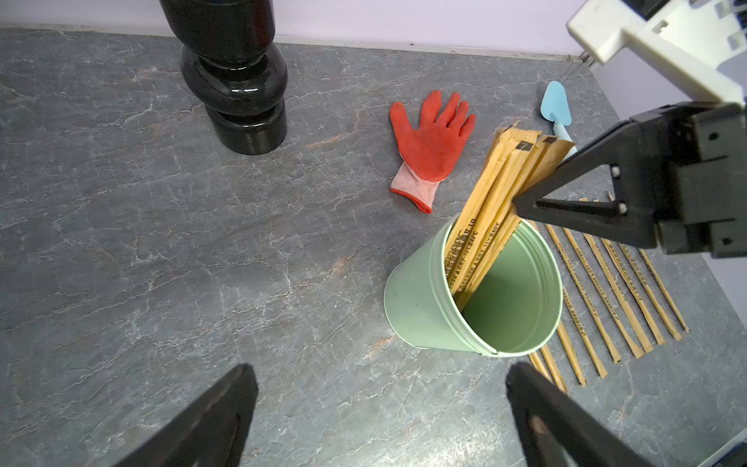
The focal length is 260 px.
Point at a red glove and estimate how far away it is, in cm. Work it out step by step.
Location: (432, 146)
Edges: (393, 128), (456, 160)
Size in the image = sqrt((456 - 393)^2 + (160 - 128)^2) = 71 px
Real size: about 11.0 cm
Distance = focal length * real size / size in the image = 260 * 11.0 / 71 = 40.3 cm
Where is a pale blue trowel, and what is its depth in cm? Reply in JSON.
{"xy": [553, 107], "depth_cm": 52.2}
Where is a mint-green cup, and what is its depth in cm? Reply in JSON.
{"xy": [525, 290], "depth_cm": 23.6}
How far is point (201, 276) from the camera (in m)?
0.287
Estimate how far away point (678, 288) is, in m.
0.454
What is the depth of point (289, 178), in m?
0.351
